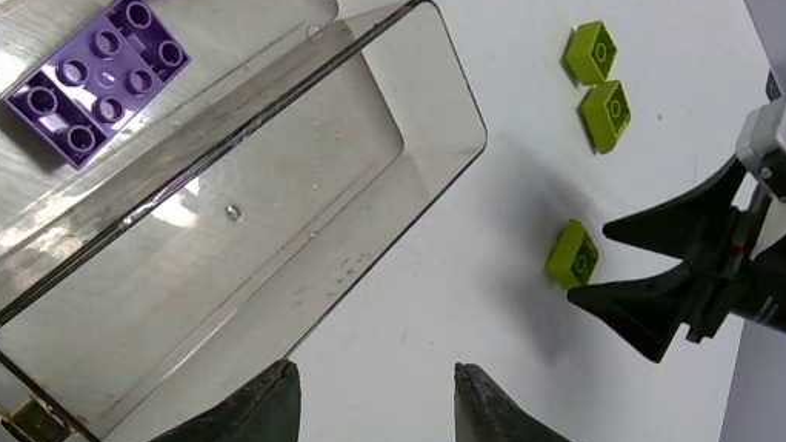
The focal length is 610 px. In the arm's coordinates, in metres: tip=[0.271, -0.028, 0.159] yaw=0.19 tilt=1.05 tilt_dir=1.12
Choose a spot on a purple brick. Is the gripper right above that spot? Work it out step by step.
Purple brick: pixel (123, 56)
Spot straight below the gripper: (132, 318)
Gap right in the image: about -0.008 m
Gap up in the image: about 0.099 m
Image right, in the arm's axes = (cos(yaw), sin(yaw)) = (cos(0.19), sin(0.19)) = (0.982, 0.189)
Image up, in the arm's axes = (-sin(yaw), cos(yaw)) = (-0.189, 0.982)
Move = gap right * image right + gap up * image up = -0.008 * (0.982, 0.189) + 0.099 * (-0.189, 0.982) = (-0.027, 0.096) m
Target = tip + move = (0.271, -0.028) + (-0.027, 0.096) = (0.244, 0.068) m
Length of the move = sqrt((-0.027)^2 + 0.096^2) = 0.100 m
Lined up (within 0.02 m)? 0.100 >= 0.02, so no
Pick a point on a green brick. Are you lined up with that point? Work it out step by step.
Green brick: pixel (571, 264)
Spot straight below the gripper: (132, 318)
Gap right in the image: about 0.313 m
Gap up in the image: about 0.013 m
Image right, in the arm's axes = (cos(yaw), sin(yaw)) = (cos(0.19), sin(0.19)) = (0.982, 0.189)
Image up, in the arm's axes = (-sin(yaw), cos(yaw)) = (-0.189, 0.982)
Move = gap right * image right + gap up * image up = 0.313 * (0.982, 0.189) + 0.013 * (-0.189, 0.982) = (0.305, 0.072) m
Target = tip + move = (0.271, -0.028) + (0.305, 0.072) = (0.576, 0.044) m
Length of the move = sqrt(0.305^2 + 0.072^2) = 0.313 m
Lined up (within 0.02 m)? 0.313 >= 0.02, so no
